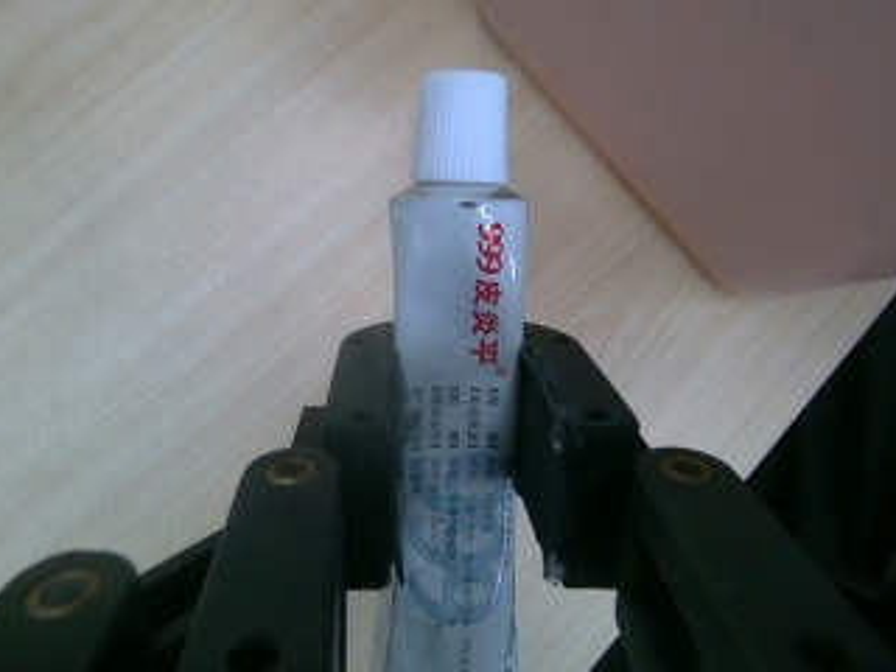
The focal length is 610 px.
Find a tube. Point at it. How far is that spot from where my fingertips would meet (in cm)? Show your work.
Where the fingertips would meet: at (449, 376), depth ≈ 11.4 cm
Tube: at (457, 217), depth ≈ 8.2 cm
Forward = object depth - fingertip depth = 8.2 - 11.4 = -3.2 cm
Right of the fingertips ≈ -0.2 cm
Down from the fingertips ≈ -2.4 cm
Distance = √(forward² + right² + down²) = √((-3.2)² + (-0.2)² + (-2.4)²) = 4.0 cm
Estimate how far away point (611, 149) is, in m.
0.193
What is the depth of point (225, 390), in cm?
17.3
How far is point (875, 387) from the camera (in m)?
0.301
